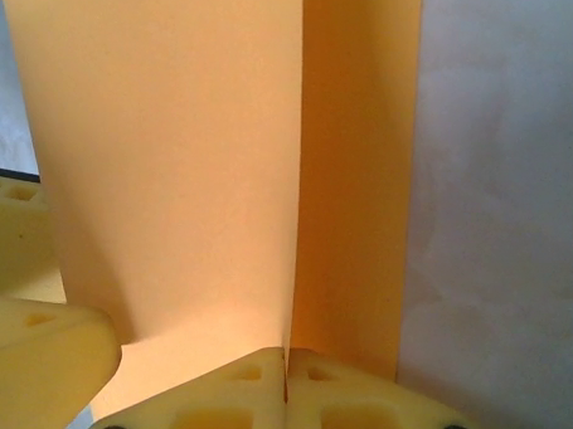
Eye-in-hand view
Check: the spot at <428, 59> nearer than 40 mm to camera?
No.
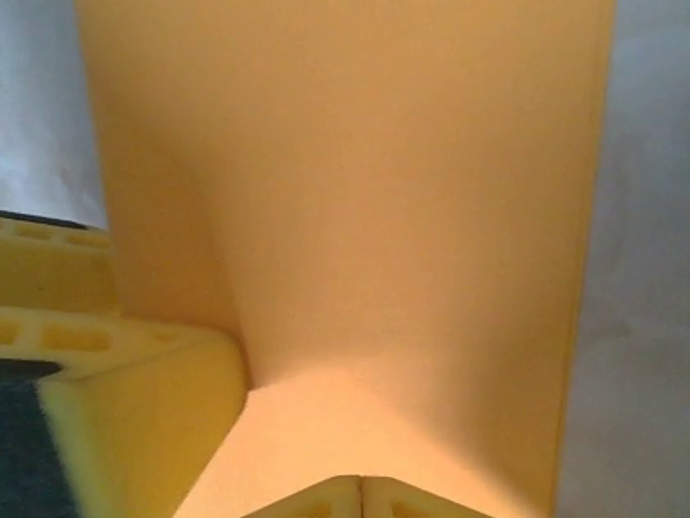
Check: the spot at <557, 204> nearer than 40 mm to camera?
No.
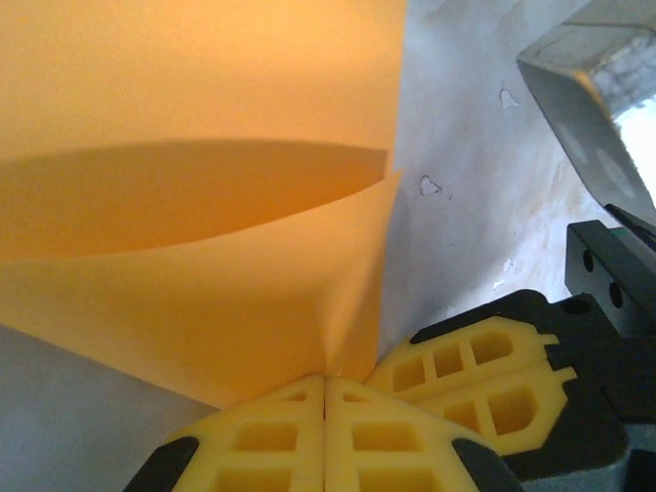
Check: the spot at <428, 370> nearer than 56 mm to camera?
No.
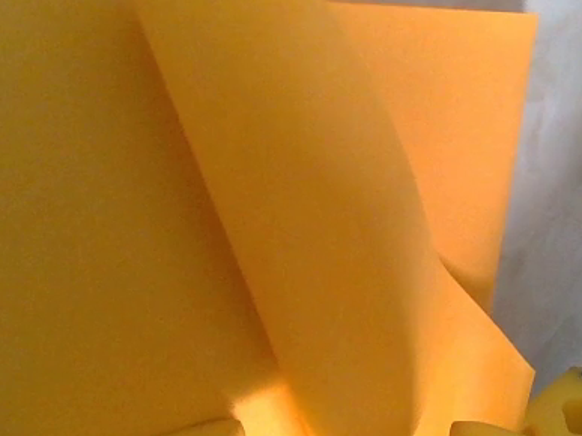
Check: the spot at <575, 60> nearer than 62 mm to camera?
No.
